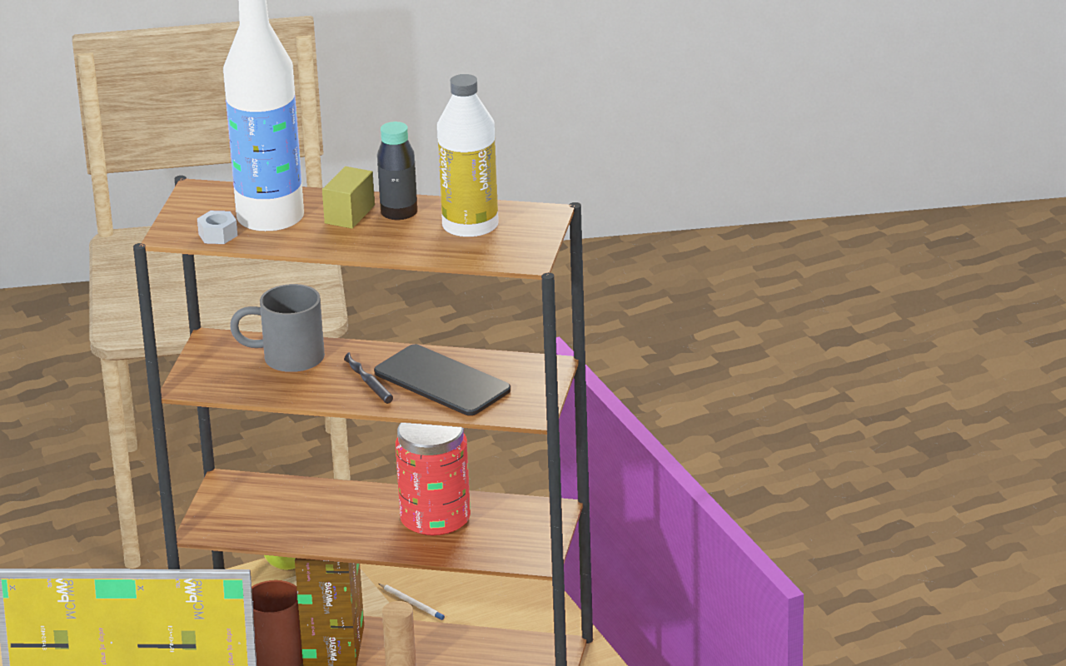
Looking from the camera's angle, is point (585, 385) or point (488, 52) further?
point (488, 52)

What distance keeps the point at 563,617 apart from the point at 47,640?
24.18 inches

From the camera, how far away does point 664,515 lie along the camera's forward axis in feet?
13.165

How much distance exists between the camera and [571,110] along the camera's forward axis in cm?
659.1

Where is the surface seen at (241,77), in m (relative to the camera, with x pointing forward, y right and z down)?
(3.575, -0.318, -0.279)

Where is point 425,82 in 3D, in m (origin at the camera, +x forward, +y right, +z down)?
(6.520, -0.213, -0.500)

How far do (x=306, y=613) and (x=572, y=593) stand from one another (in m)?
0.556

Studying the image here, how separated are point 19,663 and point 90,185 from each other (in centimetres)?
276.6

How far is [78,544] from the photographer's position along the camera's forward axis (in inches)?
230.35

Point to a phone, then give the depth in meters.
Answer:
(442, 380), 3.751 meters

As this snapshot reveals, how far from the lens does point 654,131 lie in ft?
21.775

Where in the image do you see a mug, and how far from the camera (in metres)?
(276, 623), 3.928 metres

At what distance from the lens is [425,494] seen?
3.815 meters

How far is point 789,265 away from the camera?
6.622 metres

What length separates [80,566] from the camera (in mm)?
5793

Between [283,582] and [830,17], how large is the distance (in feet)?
9.466

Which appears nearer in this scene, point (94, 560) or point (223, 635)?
point (223, 635)

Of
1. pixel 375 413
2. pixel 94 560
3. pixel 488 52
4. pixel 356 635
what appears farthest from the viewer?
pixel 488 52

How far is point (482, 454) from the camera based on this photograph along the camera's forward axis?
6.063 m
